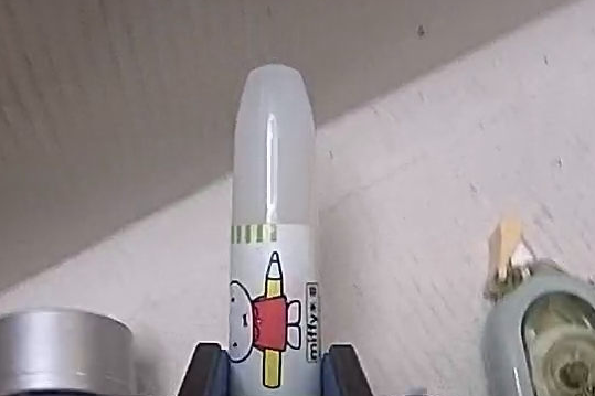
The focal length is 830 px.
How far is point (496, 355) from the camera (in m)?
0.21
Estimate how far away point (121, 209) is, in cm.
21.9
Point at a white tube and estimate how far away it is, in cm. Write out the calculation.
Location: (272, 316)
Edges: (228, 330), (318, 330)
Apparent span = 318 - 228 = 90 px
Real span: about 1.6 cm
Depth = focal length * real span / apparent span = 830 * 1.6 / 90 = 14.8 cm
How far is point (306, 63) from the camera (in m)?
0.21
